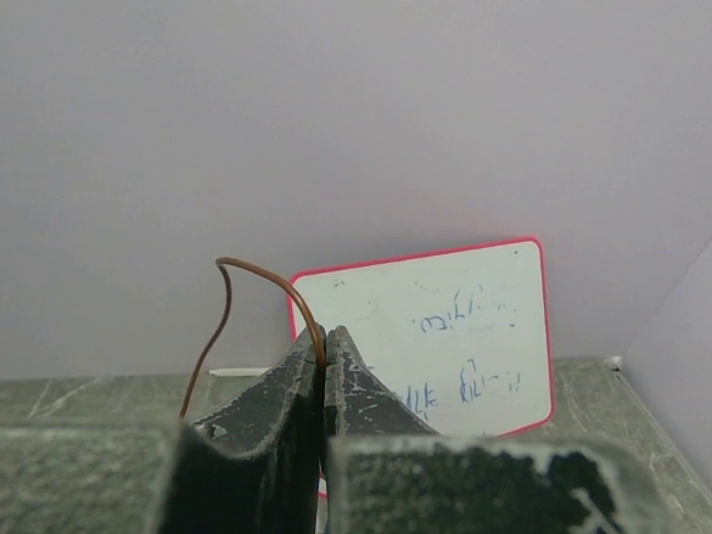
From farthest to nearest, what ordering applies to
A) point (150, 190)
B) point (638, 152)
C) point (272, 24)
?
point (638, 152) → point (150, 190) → point (272, 24)

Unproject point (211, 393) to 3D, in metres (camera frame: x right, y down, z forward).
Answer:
(-0.220, 0.192, 0.793)

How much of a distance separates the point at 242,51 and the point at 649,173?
604 millimetres

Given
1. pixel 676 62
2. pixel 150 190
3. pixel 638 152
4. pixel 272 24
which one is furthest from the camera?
pixel 638 152

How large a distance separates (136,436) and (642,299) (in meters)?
1.080

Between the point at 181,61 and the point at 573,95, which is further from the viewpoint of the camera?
the point at 573,95

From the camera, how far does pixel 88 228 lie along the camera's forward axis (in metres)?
0.632

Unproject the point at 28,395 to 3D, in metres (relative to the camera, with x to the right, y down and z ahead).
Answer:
(-0.461, 0.181, 0.725)

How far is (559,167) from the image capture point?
2.414 ft

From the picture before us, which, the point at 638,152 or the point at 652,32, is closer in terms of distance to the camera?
the point at 652,32

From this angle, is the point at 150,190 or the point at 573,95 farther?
the point at 573,95

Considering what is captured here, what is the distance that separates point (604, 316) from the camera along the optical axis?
0.976 metres

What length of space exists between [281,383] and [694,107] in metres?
0.817

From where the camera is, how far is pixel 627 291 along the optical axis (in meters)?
0.945

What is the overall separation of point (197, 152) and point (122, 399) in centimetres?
38.9

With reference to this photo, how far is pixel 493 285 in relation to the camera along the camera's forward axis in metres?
0.786

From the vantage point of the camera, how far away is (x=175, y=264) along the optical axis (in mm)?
694

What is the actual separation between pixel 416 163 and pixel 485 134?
0.309 ft

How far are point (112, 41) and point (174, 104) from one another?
0.082 m

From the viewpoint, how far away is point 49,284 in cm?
66.9

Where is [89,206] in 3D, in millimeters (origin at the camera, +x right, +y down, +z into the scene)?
(-316, -72, 616)

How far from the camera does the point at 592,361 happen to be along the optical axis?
103.8 centimetres

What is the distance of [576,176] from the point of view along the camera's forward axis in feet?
2.472
